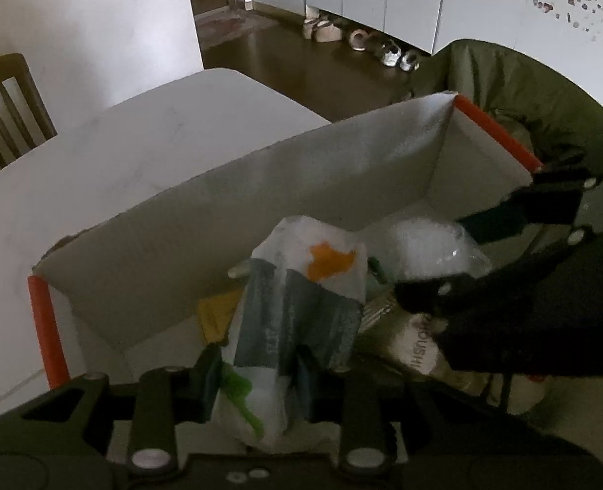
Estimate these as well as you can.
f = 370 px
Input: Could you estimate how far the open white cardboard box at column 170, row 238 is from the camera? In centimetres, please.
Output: 17.9 cm
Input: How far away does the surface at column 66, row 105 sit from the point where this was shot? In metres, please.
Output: 0.889 m
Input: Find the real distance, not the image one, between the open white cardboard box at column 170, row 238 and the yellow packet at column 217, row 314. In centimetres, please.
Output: 5.4 cm
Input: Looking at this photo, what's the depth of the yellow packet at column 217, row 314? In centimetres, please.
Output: 20.5 cm
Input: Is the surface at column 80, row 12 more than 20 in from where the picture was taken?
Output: yes
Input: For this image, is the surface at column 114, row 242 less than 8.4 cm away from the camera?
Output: no
